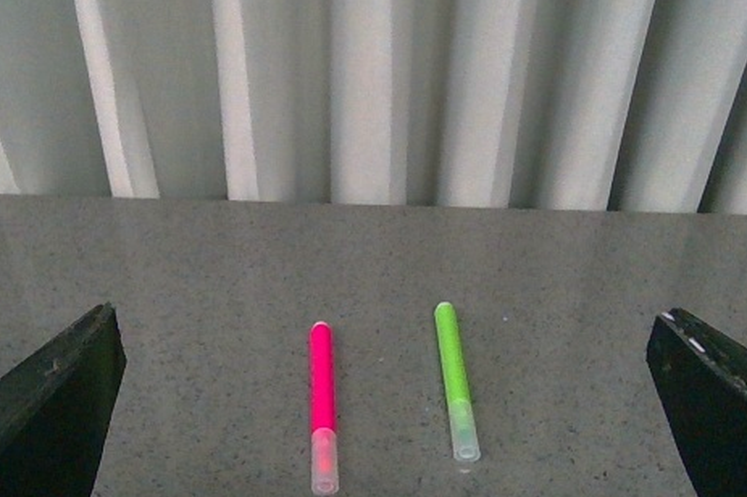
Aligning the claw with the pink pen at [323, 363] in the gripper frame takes 0.8 centimeters to the left and 26.0 centimeters down.
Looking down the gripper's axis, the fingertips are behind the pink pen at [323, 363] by 24.4 centimeters.
